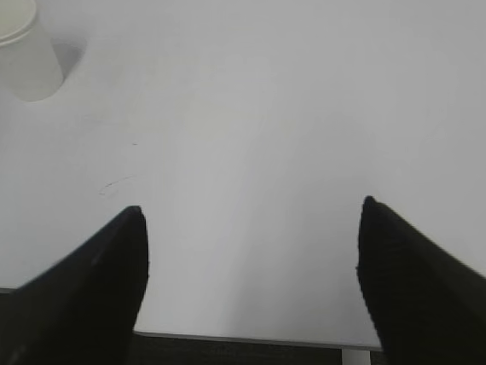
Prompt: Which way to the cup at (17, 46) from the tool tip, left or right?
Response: left

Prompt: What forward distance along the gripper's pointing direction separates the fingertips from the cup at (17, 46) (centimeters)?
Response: 29.6

